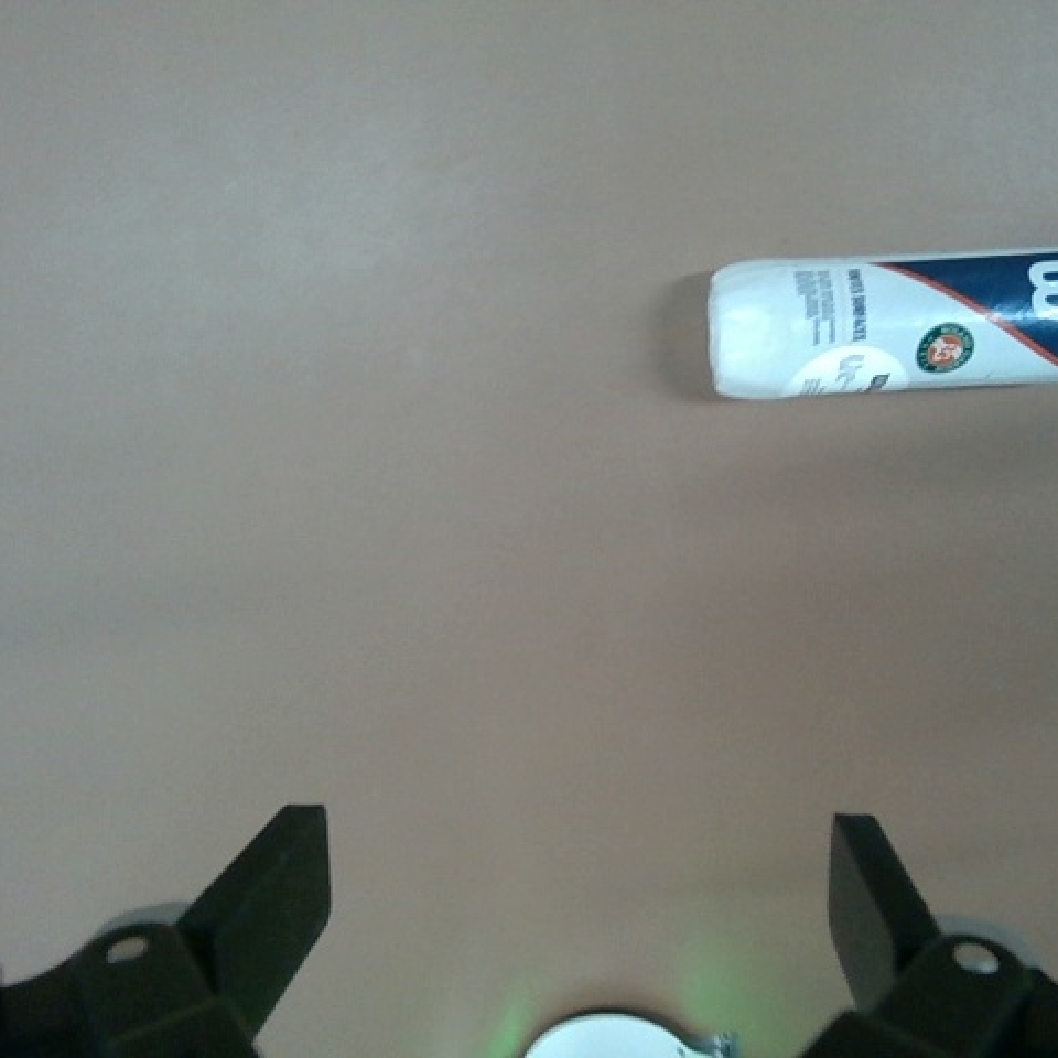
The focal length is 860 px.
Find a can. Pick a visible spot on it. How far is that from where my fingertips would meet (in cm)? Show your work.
Where the fingertips would meet: pixel (581, 861), depth: about 16.4 cm
Can: pixel (992, 318), depth: about 43.9 cm
Ahead = object depth - fingertip depth = 43.9 - 16.4 = 27.5 cm
Right of the fingertips: about 19.5 cm
Down from the fingertips: about -17.6 cm
Distance = sqrt(ahead^2 + right^2 + down^2) = sqrt(27.5^2 + 19.5^2 + (-17.6)^2) = 38.0 cm
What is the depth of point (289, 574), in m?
0.552
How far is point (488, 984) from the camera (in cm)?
66.0
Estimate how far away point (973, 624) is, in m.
0.567
